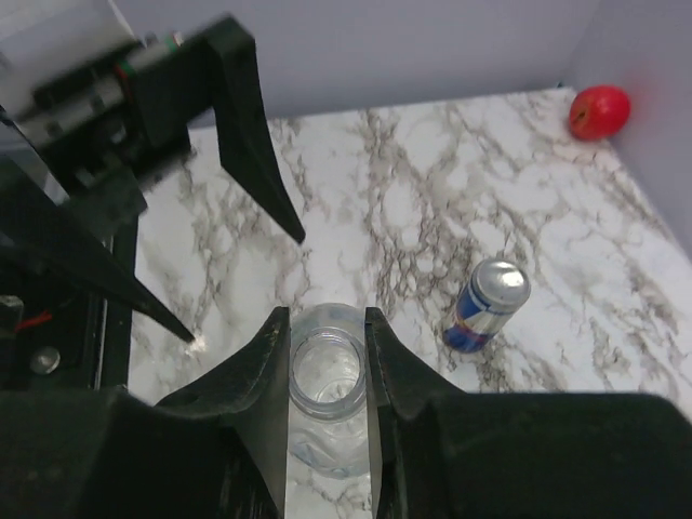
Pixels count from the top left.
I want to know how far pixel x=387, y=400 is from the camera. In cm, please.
about 7.2 centimetres

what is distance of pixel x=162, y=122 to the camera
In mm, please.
about 208 millimetres

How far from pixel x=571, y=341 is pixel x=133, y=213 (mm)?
about 473 millimetres

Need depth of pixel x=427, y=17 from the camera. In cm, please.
about 60.8 centimetres

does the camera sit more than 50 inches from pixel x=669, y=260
no

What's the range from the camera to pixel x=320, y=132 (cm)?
about 65.1 centimetres

